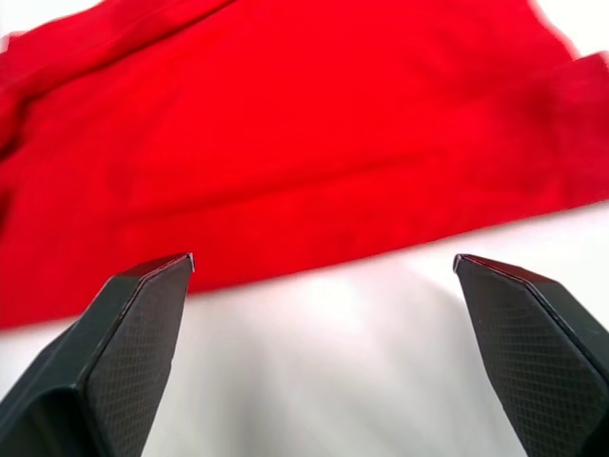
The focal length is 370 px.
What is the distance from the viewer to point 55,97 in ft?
0.79

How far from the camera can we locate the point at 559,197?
0.12 metres

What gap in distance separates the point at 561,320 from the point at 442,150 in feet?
0.29

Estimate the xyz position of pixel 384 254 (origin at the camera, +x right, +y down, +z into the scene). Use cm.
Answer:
(2.7, 1.0, 12.8)

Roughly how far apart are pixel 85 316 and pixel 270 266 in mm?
78

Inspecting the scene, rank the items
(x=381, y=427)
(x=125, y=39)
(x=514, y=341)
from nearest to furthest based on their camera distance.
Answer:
(x=514, y=341) → (x=381, y=427) → (x=125, y=39)

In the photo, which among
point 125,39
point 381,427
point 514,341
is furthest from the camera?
point 125,39

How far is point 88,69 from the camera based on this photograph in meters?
0.24

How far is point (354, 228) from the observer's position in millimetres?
136

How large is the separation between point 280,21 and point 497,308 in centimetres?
19.3

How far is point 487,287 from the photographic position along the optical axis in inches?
3.34

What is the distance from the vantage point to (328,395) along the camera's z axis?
0.374 ft

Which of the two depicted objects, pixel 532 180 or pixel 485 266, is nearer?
pixel 485 266

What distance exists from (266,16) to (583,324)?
0.708ft

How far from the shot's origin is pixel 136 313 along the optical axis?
0.217ft

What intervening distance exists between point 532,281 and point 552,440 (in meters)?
0.03

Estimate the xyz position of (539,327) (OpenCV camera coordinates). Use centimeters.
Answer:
(4.2, 1.8, 6.6)

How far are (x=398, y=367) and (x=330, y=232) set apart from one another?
0.168 feet

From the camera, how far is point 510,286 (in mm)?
75

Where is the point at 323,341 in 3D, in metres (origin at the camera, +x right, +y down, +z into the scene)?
(0.006, 0.038, 0.121)

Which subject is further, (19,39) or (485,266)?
(19,39)

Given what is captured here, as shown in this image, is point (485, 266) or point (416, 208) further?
point (416, 208)

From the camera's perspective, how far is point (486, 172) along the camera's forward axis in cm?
12.9
